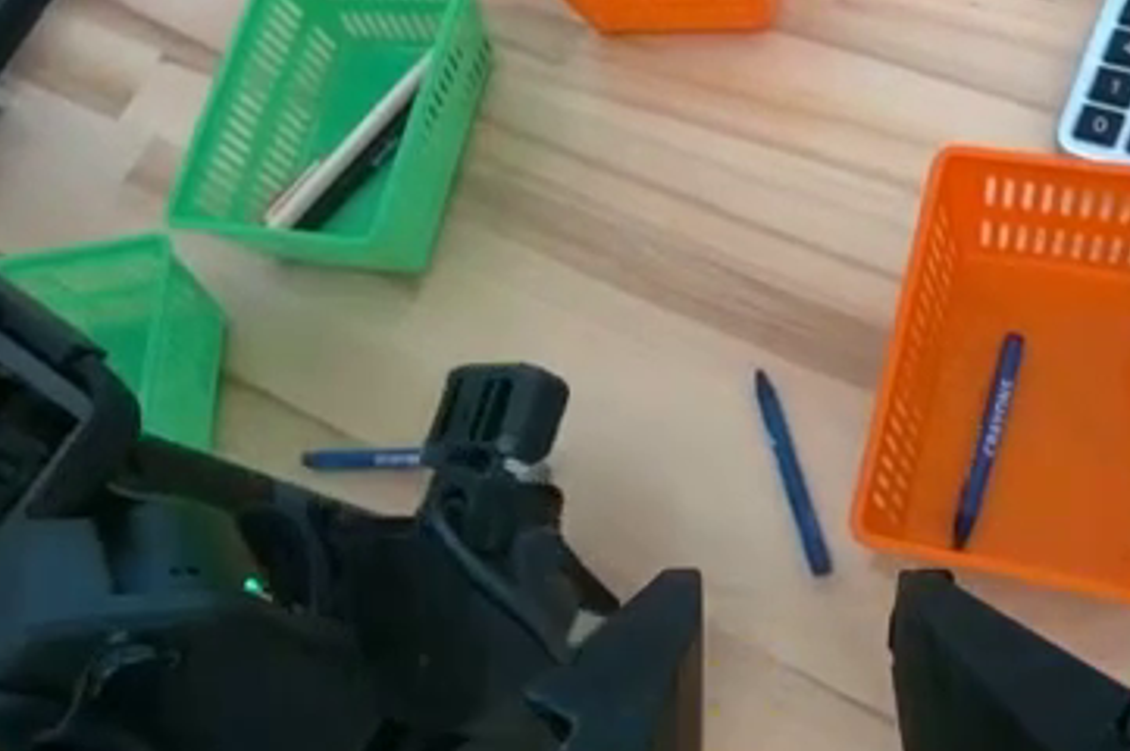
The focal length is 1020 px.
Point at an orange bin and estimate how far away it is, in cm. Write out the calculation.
Pixel: (1084, 255)
Opposite edges: (1027, 579), (1096, 165)
Size in pixels = √((1096 − 1027)² + (579 − 165)²) = 420 px
Actual size ≈ 15.2 cm
Depth = focal length × actual size / size in pixels = 1020 × 15.2 / 420 = 36.9 cm
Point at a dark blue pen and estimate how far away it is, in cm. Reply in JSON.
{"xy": [1015, 339], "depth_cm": 39.5}
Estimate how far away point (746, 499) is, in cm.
41.0
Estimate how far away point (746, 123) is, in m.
0.465
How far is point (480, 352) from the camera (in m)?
0.460
